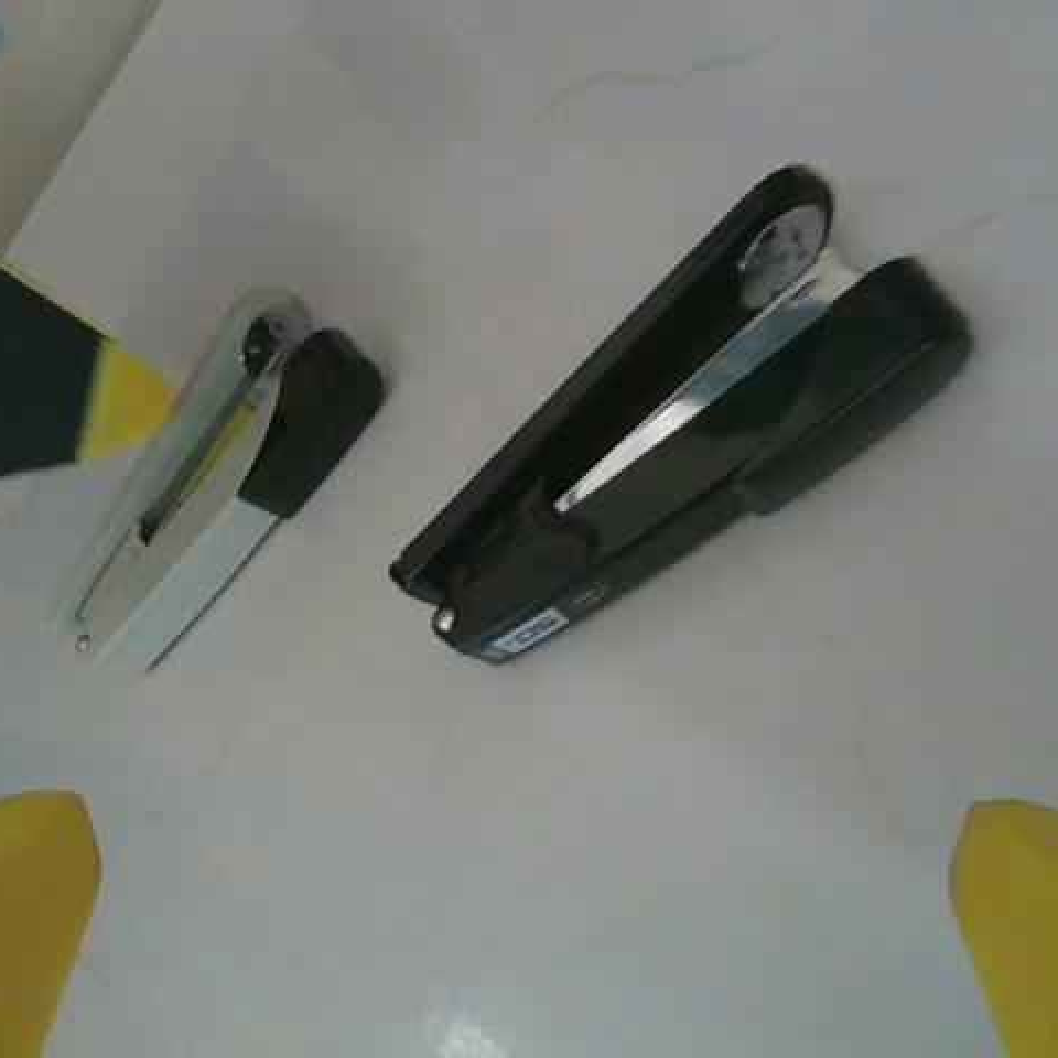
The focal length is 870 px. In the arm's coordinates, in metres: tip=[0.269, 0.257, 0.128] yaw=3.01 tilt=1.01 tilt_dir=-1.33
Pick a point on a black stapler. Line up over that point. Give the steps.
Black stapler: at (682, 430)
Spot straight below the gripper: (793, 890)
Error right in the image ≈ -0.008 m
Error up in the image ≈ 0.103 m
Image right, in the arm's axes = (cos(yaw), sin(yaw)) = (cos(3.01), sin(3.01)) = (-0.991, 0.131)
Image up, in the arm's axes = (-sin(yaw), cos(yaw)) = (-0.131, -0.991)
Move = error right × image right + error up × image up = -0.008 × (-0.991, 0.131) + 0.103 × (-0.131, -0.991) = (-0.006, -0.103) m
Target = tip + move = (0.269, 0.257) + (-0.006, -0.103) = (0.263, 0.154) m
Length of the move = √((-0.006)² + (-0.103)²) = 0.103 m
Lined up already (within 0.02 m)? 0.103 ≥ 0.02, so no
